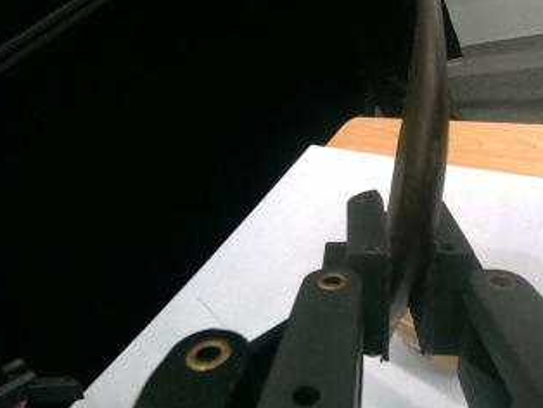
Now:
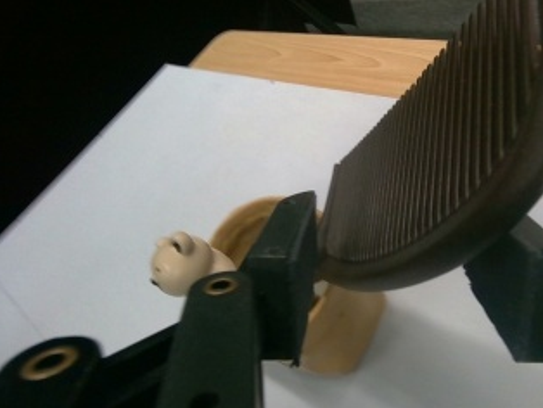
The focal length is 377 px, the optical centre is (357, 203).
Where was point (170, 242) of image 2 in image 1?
hidden
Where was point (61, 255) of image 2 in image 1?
[243, 283]
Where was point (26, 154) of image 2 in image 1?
[189, 210]
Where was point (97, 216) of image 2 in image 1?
[268, 256]
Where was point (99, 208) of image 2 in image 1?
[269, 250]
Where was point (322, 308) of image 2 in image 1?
hidden
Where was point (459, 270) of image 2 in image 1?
out of view
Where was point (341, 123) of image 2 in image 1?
[455, 190]
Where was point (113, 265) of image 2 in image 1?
[283, 291]
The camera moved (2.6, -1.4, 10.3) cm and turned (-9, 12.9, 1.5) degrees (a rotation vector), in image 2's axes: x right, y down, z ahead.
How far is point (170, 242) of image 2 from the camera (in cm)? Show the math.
Match in image 1: hidden, so can't triangulate
Depth by eye ~ 15.4 cm
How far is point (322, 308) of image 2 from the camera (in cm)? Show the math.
Match in image 1: hidden, so can't triangulate
Depth by eye ~ 14.8 cm
